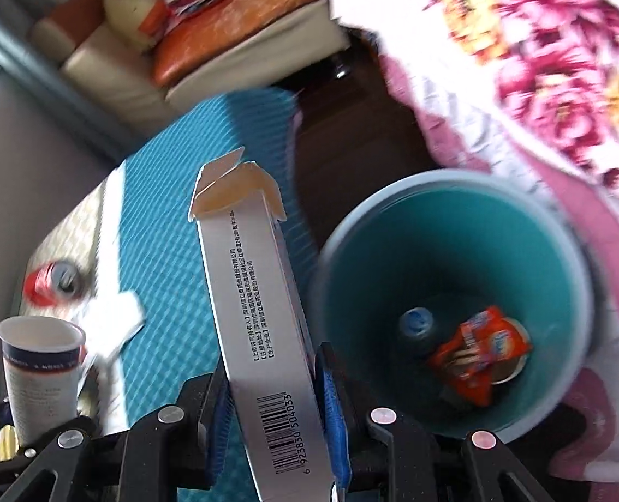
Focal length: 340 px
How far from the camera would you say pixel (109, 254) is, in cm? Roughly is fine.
36 cm
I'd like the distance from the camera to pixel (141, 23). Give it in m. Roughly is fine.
1.00 m
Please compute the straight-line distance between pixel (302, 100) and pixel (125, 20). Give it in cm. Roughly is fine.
82 cm
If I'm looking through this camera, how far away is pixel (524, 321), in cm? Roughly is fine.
32 cm
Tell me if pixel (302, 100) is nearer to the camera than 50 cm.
no
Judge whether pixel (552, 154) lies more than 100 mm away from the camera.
yes
